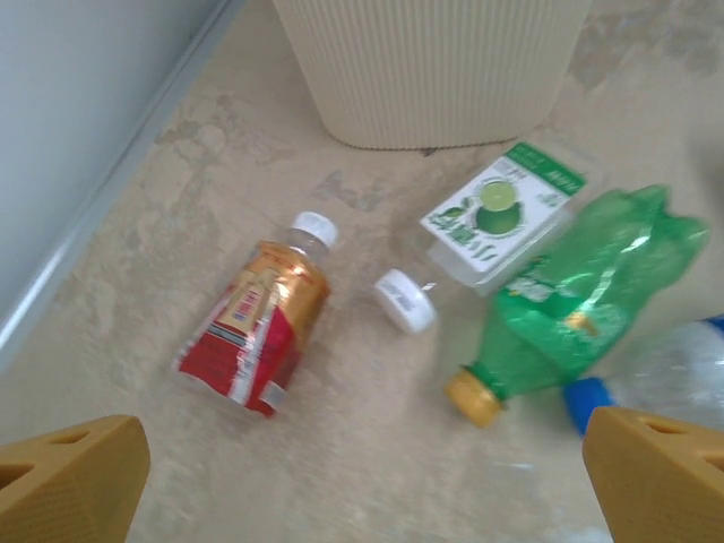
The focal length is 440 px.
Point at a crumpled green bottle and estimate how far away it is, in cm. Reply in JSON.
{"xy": [583, 289], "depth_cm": 22.1}
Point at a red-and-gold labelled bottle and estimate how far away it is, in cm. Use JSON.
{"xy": [266, 322], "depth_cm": 24.4}
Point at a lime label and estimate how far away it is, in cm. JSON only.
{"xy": [489, 217], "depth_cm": 26.7}
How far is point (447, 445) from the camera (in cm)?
24.7
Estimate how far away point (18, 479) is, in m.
0.069
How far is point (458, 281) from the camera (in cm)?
27.1
